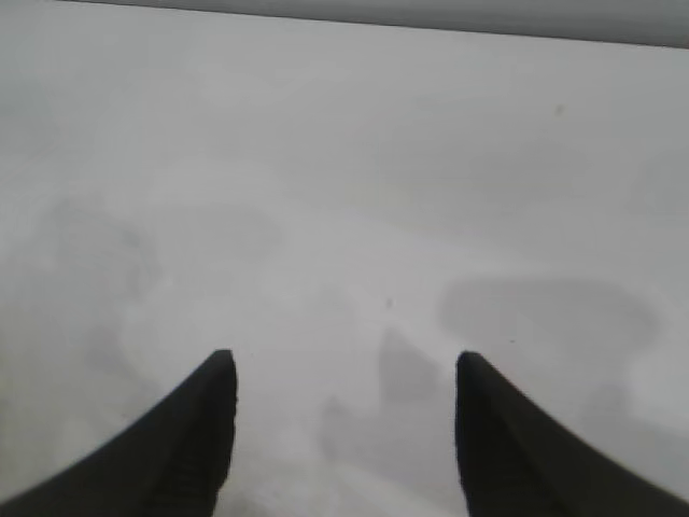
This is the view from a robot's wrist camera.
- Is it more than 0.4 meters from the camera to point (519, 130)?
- no
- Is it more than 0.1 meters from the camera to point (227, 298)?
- yes
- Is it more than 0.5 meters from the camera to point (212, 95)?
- no
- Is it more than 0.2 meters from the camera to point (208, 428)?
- no
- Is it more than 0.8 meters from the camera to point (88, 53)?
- no
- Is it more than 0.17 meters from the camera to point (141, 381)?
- yes
